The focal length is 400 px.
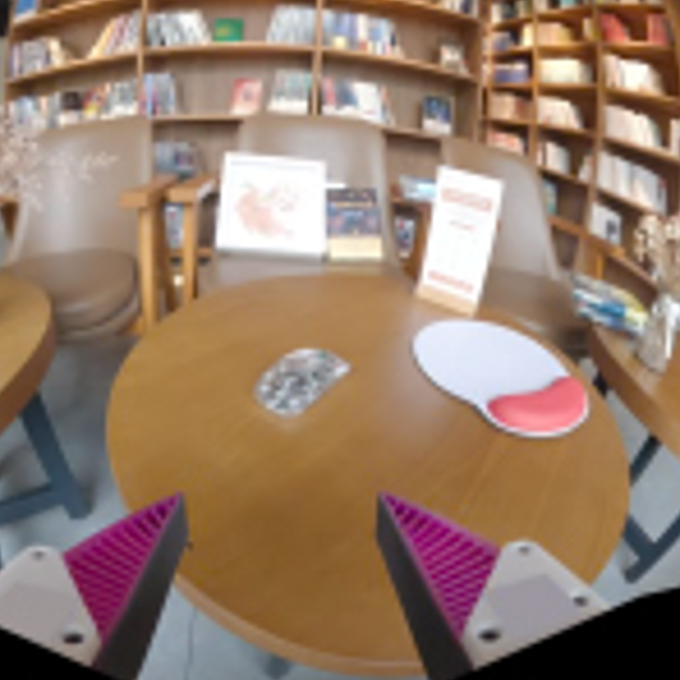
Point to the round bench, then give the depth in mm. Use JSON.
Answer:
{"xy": [209, 526], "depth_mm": 256}

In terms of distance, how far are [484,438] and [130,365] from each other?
38.7cm

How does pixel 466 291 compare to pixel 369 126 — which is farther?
pixel 369 126

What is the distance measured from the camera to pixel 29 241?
3.099ft

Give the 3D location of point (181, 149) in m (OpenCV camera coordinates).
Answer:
(-0.783, -0.992, 1.787)

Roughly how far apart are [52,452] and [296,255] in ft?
2.550

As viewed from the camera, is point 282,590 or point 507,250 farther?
point 507,250

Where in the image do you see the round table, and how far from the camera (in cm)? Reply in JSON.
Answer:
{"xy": [300, 480], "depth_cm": 31.0}

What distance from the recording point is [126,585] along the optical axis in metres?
0.080

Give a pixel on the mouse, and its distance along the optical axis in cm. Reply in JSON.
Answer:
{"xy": [539, 406], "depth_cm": 41.3}

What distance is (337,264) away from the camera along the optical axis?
1.060 meters

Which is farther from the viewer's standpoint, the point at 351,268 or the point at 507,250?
the point at 507,250

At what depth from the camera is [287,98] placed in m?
1.738

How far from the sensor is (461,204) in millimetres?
587

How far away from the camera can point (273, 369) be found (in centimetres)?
43.0

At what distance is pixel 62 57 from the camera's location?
131.6 centimetres

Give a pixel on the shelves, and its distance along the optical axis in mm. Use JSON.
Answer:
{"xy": [232, 20], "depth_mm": 1581}

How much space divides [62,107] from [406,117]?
6.421 feet

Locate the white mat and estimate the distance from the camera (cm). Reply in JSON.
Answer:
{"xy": [475, 360], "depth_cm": 50.8}

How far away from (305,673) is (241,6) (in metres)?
2.694

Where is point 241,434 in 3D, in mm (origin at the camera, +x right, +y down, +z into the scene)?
(-87, 84, 344)

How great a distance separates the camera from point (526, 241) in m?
1.304
